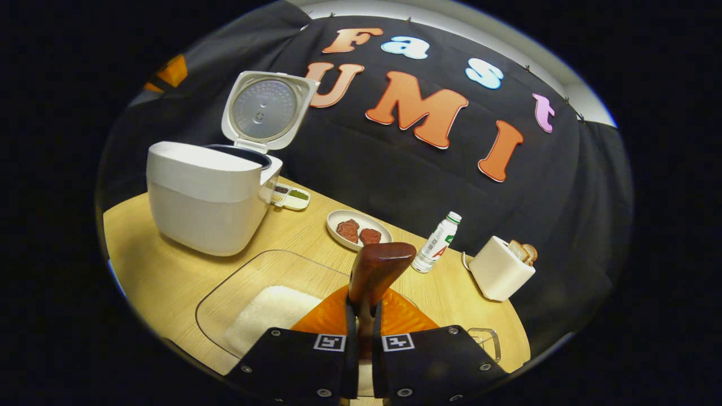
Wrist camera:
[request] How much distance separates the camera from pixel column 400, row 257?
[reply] 8.5 cm
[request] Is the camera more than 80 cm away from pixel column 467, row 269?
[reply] no
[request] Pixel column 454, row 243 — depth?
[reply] 75.7 cm
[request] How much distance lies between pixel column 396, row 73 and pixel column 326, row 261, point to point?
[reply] 84.7 cm
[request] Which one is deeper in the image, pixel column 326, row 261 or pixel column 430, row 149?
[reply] pixel column 430, row 149
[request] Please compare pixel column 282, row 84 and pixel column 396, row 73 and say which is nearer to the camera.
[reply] pixel column 282, row 84
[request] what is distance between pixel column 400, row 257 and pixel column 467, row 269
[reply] 62.9 cm
